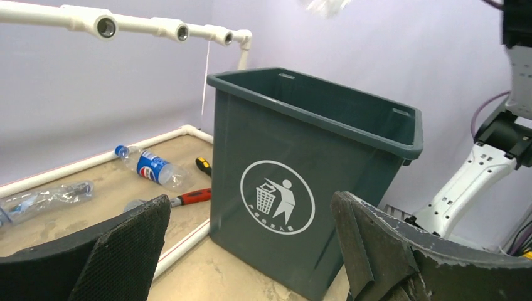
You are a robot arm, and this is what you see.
What advance is still needed to bring the fingertips level with the dark green bin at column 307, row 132? Answer in cm.
17.6 centimetres
Check whether the dark green bin lies right of the TCP. Write 1 for yes and 0 for no.
1
